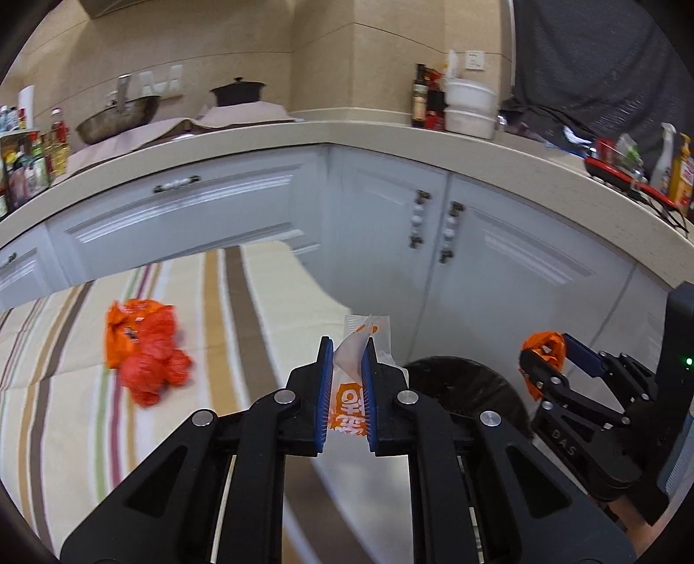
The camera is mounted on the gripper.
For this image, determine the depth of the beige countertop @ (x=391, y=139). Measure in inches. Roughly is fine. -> Roughly 18 inches
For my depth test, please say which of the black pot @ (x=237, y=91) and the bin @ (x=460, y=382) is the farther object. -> The black pot
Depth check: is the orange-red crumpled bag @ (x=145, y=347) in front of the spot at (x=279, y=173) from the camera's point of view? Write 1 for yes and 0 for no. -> 1
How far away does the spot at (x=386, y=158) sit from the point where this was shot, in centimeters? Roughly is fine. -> Roughly 52 centimeters
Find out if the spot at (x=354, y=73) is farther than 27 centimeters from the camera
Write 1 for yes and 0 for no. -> 1
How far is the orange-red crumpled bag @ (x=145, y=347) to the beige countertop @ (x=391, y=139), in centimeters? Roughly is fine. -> Roughly 51 centimeters
